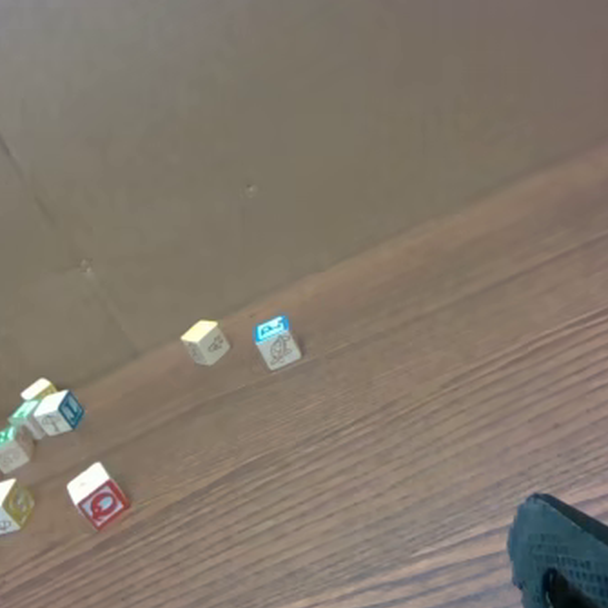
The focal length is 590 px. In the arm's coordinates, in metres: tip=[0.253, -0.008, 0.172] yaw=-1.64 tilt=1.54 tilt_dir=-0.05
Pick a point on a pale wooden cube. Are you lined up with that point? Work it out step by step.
Pale wooden cube: pixel (6, 505)
Where the gripper would land, going straight down: below the image
Error right in the image ≈ -0.289 m
Error up in the image ≈ 0.275 m
Image right, in the arm's axes = (cos(yaw), sin(yaw)) = (cos(-1.64), sin(-1.64)) = (-0.069, -0.998)
Image up, in the arm's axes = (-sin(yaw), cos(yaw)) = (0.998, -0.069)
Move = error right × image right + error up × image up = -0.289 × (-0.069, -0.998) + 0.275 × (0.998, -0.069) = (0.294, 0.269) m
Goal = tip + move = (0.253, -0.008) + (0.294, 0.269) = (0.547, 0.261) m
Distance to move = √(0.294² + 0.269²) = 0.398 m
Lined up (within 0.02 m)? 0.398 ≥ 0.02, so no
